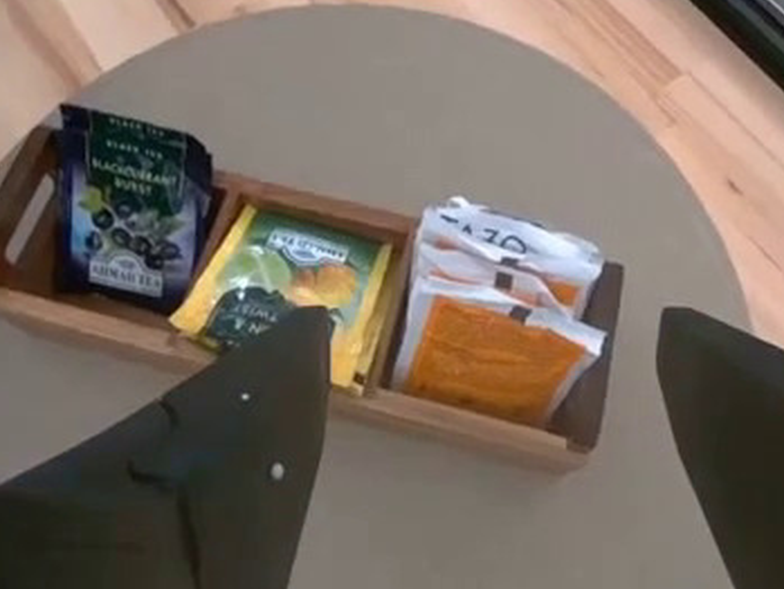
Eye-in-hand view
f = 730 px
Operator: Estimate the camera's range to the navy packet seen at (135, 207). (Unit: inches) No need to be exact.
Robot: Around 12 inches
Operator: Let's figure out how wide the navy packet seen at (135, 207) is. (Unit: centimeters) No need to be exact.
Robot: Around 6 centimeters
